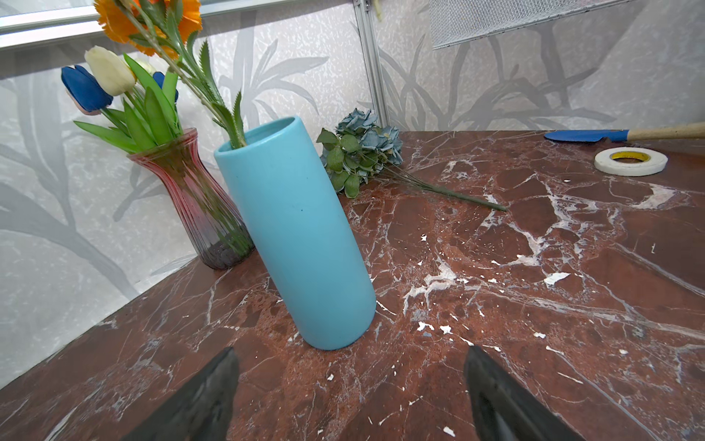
### To set a sponge in the opposite half of the image from the orange marigold, should the robot put it in the left or right half? Return JSON.
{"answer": "right"}

### The orange marigold lands on which side, right or left, if the image is flipped top-to-bottom? Return JSON.
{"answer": "left"}

